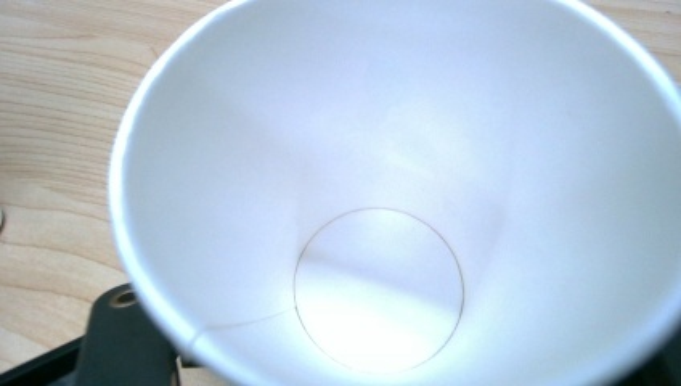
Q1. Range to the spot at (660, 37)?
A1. 16.9 cm

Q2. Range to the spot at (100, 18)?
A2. 22.0 cm

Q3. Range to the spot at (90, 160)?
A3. 15.3 cm

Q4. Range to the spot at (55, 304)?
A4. 11.7 cm

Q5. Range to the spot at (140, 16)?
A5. 21.7 cm

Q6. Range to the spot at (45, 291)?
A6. 12.0 cm

